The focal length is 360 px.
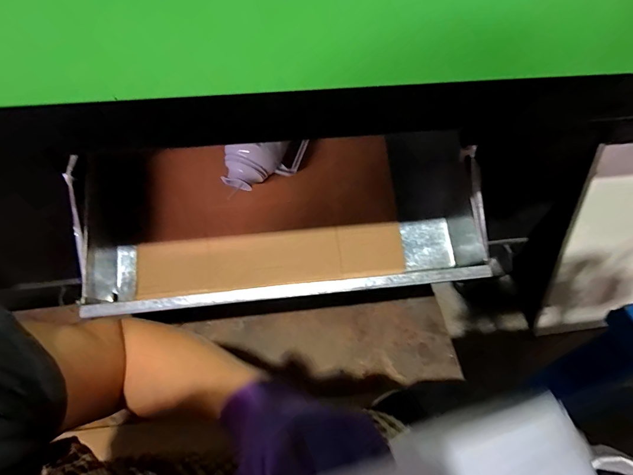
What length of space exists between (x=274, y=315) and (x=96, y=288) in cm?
45.3

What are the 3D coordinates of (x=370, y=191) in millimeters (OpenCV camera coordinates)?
(146, -123, 961)

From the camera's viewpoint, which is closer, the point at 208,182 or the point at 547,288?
the point at 208,182

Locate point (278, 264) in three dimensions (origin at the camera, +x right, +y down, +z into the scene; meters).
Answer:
(-0.103, 0.073, 0.973)

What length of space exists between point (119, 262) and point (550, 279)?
1.162 meters

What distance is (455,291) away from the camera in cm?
124.8

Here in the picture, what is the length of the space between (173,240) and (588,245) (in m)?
1.105

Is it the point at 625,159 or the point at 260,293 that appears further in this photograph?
the point at 625,159

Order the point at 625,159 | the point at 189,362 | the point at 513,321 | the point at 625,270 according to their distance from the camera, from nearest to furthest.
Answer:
the point at 189,362 → the point at 625,159 → the point at 625,270 → the point at 513,321

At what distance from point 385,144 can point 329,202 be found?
8.16 inches

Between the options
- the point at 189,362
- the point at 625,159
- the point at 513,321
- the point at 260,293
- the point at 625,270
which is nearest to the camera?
the point at 189,362

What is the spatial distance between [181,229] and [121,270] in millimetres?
177

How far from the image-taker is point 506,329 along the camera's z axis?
1.175m

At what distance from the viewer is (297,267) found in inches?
38.49

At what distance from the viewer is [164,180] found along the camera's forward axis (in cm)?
89.1

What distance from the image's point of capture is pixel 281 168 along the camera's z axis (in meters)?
0.935

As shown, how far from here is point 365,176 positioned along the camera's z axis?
0.943m

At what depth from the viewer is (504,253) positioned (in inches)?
45.95

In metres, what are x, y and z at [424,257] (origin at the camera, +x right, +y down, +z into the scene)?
(0.293, 0.055, 0.975)

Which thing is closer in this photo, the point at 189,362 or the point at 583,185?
the point at 189,362

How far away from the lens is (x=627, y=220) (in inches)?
36.26

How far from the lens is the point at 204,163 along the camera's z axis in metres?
0.891

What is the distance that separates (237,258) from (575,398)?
29.67 inches
